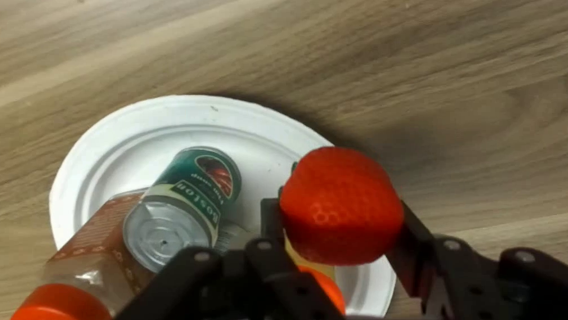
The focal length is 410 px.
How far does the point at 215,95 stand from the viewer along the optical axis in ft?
0.754

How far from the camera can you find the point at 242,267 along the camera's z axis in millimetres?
121

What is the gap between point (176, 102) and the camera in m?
0.210

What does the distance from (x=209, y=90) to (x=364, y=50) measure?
0.280 feet

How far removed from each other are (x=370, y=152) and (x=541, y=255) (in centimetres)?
11.7

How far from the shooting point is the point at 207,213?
0.198 meters

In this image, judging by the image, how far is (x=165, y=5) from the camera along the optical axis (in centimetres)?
21.3

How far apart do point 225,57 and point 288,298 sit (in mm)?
157

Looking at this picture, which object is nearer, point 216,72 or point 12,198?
point 216,72

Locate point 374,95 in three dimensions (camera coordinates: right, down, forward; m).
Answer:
(0.047, -0.034, 0.219)

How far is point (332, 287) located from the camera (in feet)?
0.678

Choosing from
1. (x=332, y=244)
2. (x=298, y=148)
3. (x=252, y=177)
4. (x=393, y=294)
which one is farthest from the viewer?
(x=393, y=294)

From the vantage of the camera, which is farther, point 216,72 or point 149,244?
point 216,72

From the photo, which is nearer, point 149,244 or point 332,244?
point 332,244

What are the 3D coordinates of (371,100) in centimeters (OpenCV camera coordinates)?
(4.6, -3.1, 22.0)

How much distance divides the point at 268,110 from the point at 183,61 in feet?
0.191

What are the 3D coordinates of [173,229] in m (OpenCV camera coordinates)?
(-0.051, 0.032, 0.187)

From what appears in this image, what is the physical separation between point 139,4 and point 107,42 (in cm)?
3.0

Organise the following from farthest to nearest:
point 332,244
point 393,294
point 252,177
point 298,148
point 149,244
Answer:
point 393,294, point 252,177, point 298,148, point 149,244, point 332,244

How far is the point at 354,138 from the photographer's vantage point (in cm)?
23.0

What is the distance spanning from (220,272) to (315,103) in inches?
5.13

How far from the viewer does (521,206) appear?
234 mm

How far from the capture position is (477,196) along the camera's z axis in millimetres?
235
